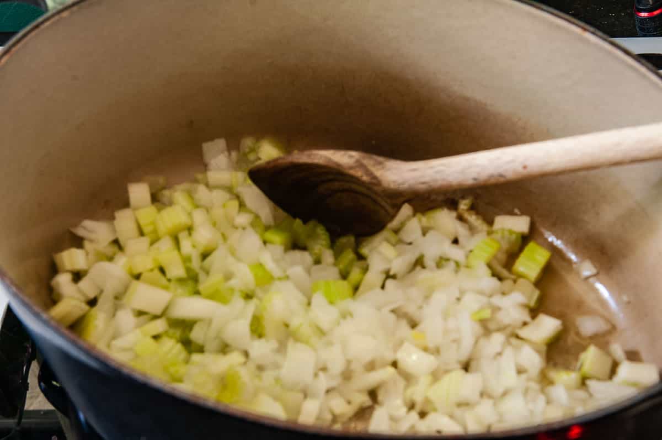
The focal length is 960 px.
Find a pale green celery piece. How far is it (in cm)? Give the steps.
Location: (147, 297)
Endpoints: (126, 293), (169, 302)
Span in the image = √((169 − 126)² + (302 − 293)²) = 44 px
Real span ≈ 1.6 cm
Distance from the camera = focal length × real span / span in the image = 960 × 1.6 / 44 = 34.9 cm
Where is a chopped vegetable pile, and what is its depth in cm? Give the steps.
Location: (331, 309)
Endpoints: (58, 258), (656, 374)
Span in the image = √((656 − 58)² + (374 − 258)²) = 609 px
Real span ≈ 22.2 cm
Distance from the camera = focal length × real span / span in the image = 960 × 22.2 / 609 = 35.0 cm
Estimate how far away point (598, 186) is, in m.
0.37
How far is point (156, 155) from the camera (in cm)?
39.9
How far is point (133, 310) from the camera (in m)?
0.35
